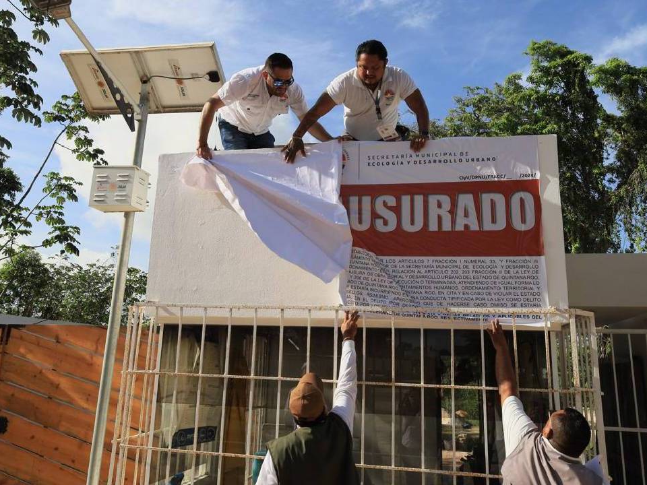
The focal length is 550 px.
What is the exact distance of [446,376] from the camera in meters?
4.05

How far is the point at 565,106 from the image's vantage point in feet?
48.6

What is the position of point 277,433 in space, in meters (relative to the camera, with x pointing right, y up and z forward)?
(-0.30, -1.24, 3.58)

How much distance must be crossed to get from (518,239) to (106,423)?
3697mm

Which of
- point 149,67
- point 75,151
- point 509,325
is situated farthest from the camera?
point 75,151

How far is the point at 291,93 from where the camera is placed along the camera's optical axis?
512 cm

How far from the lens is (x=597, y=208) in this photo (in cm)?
1454

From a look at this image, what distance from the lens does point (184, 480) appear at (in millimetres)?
4047

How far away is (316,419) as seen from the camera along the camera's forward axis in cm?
278

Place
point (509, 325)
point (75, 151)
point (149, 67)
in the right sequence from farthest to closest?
point (75, 151), point (149, 67), point (509, 325)

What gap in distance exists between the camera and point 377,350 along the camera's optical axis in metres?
4.17

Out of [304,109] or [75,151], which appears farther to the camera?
[75,151]

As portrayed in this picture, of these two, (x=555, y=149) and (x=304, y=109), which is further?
(x=304, y=109)

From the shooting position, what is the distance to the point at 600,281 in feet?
21.1

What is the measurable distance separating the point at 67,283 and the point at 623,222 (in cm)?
1790

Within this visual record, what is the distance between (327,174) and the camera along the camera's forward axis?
4.26 meters

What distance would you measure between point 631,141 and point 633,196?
1479 millimetres

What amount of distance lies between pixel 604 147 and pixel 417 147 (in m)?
12.8

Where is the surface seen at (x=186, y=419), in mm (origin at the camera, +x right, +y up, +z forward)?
(-1048, -1356, 4183)

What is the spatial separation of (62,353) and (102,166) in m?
1.83

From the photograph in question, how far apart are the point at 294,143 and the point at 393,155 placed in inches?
31.0

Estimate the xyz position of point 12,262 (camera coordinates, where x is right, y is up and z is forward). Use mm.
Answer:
(-9484, -605, 16532)
